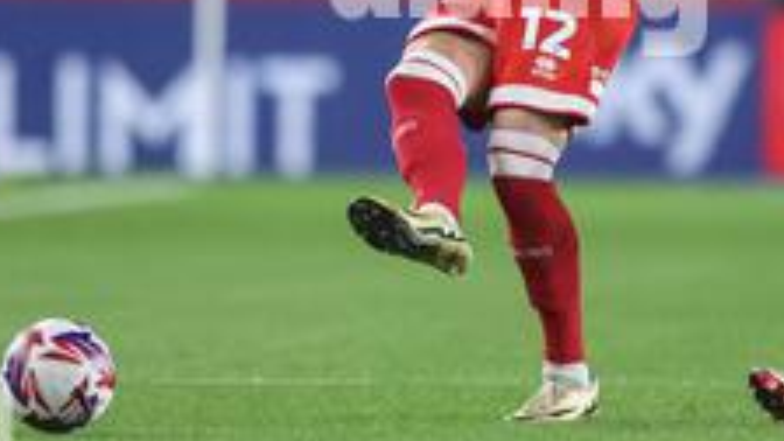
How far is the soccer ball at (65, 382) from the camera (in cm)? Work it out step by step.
Endpoints: (0, 373), (117, 374)
True size ≈ 28.3 cm
Size in the image = √((117 - 0)² + (374 - 373)²) = 117 px
Focal length ≈ 3520 px
Depth = focal length × true size / size in the image = 3520 × 28.3 / 117 = 851.4 cm
